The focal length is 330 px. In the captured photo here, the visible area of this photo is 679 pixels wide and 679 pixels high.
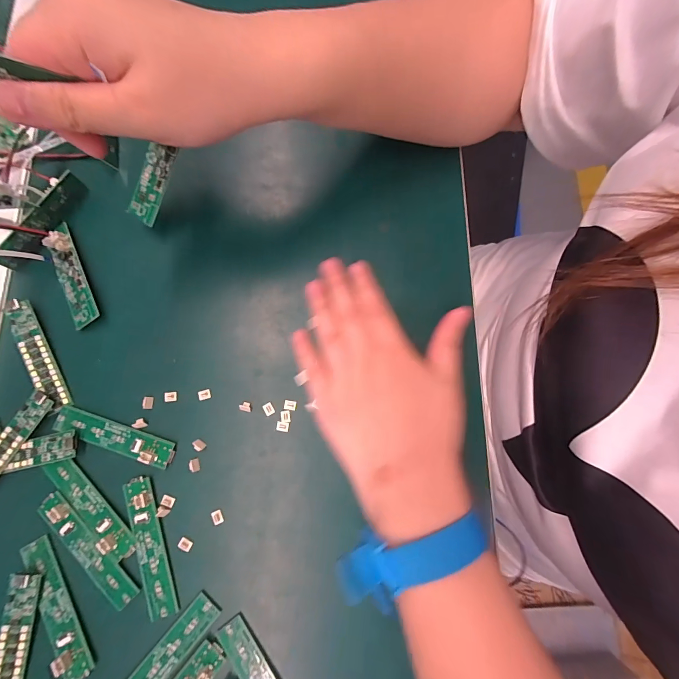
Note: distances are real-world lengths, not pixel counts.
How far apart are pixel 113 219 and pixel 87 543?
22.7cm

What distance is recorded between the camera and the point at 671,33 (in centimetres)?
16.4

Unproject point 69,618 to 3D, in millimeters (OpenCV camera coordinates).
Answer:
(-163, 168, 201)

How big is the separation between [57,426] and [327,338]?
19.1 cm

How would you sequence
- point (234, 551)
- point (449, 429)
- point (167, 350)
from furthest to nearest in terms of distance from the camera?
point (167, 350) → point (234, 551) → point (449, 429)

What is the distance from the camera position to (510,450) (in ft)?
0.867

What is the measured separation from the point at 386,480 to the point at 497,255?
1.016ft

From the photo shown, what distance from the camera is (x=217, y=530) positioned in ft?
0.712

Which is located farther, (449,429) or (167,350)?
(167,350)

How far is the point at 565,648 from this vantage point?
510 mm

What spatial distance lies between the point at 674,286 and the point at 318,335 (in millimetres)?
185

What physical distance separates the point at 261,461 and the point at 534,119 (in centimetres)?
30.5

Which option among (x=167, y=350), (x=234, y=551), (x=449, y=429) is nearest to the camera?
(x=449, y=429)

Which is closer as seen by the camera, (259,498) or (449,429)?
(449,429)

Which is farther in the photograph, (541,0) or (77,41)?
(541,0)

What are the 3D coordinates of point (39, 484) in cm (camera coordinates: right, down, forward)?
(-19.4, 9.4, 21.5)

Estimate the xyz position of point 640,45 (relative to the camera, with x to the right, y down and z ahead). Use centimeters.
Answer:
(15.6, -15.3, 17.3)

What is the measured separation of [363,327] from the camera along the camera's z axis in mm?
226

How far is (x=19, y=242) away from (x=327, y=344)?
9.33 inches

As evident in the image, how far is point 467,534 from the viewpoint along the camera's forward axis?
6.63 inches

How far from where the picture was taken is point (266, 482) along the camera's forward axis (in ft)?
0.731

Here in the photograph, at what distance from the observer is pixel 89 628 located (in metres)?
0.203

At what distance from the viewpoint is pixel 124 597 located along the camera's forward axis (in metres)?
0.205
